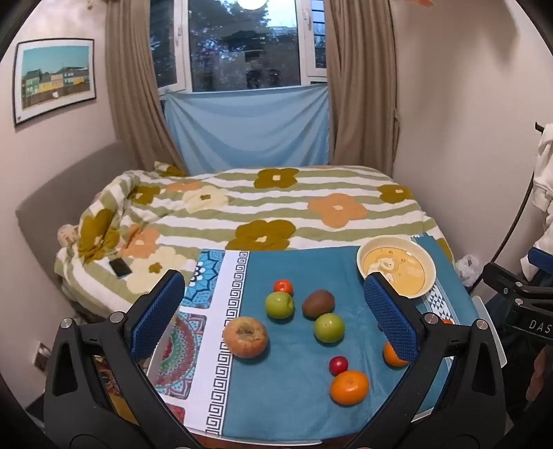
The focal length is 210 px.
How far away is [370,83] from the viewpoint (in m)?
1.224

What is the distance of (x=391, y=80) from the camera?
113.9 centimetres

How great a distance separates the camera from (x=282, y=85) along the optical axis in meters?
1.400

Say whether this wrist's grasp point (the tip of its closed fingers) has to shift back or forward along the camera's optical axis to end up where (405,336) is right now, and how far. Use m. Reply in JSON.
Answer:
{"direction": "back", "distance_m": 0.069}

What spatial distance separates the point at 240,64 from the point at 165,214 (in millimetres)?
1195

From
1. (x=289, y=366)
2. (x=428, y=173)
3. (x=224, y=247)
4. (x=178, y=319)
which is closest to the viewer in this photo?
(x=289, y=366)

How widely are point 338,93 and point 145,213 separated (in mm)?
1450

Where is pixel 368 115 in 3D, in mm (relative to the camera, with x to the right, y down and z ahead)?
(703, -725, 1374)

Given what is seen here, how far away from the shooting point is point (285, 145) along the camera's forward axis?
1.631m

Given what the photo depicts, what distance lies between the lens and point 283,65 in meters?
1.318

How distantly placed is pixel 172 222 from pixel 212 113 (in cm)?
94.8

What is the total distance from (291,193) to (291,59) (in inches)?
41.66

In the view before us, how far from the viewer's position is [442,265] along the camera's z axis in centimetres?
40.6

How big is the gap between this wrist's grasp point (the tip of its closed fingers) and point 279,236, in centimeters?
72.8

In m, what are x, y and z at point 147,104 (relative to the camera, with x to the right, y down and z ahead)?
(-0.979, -0.825, 1.273)

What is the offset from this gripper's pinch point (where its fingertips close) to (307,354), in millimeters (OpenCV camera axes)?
(54, 205, 164)

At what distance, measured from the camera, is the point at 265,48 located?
124.4 centimetres

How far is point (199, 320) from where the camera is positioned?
1.171 feet

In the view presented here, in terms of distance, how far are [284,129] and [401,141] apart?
2.931ft

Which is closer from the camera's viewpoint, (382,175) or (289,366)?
(289,366)

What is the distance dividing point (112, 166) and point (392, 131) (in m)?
2.065

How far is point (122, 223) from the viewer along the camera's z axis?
853mm

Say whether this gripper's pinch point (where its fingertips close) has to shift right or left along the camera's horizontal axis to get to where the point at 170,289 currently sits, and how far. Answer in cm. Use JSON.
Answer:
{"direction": "left", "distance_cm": 5.0}

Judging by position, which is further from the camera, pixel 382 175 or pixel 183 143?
pixel 183 143

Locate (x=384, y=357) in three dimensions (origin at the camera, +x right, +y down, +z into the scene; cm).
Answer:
(18.8, 25.0, 26.4)

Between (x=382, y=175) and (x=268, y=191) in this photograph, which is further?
(x=382, y=175)

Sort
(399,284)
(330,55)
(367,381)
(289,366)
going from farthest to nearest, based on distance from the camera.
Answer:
(330,55)
(399,284)
(289,366)
(367,381)
